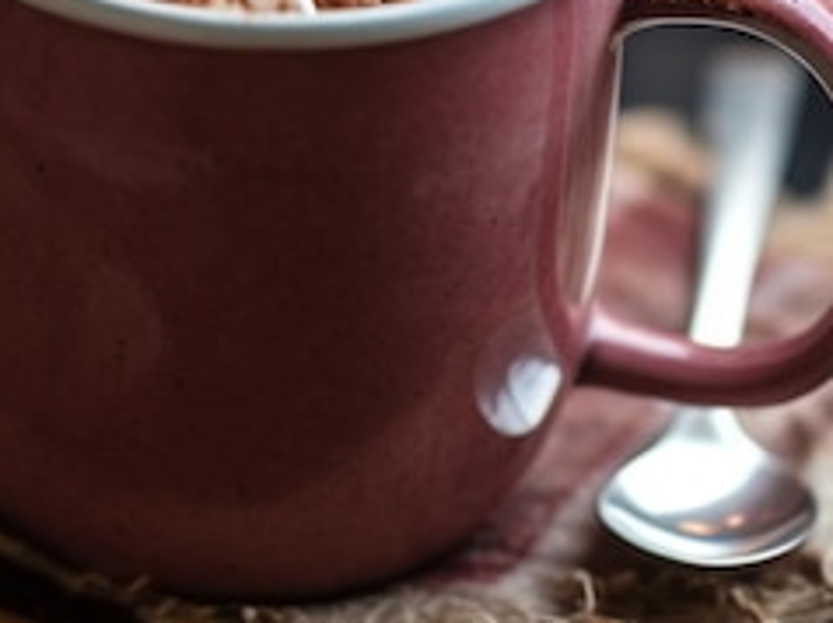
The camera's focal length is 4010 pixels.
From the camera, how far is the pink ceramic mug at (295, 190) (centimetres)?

About 44.0 cm.

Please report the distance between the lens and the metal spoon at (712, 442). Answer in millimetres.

About 499 mm.

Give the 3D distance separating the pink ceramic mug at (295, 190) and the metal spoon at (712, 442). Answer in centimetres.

About 8.5 cm.

